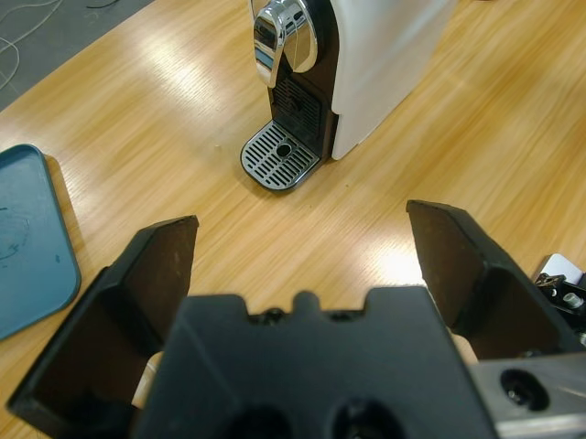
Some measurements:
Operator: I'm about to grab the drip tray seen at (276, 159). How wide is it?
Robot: 8.3 centimeters
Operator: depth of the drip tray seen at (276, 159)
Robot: 33.6 centimeters
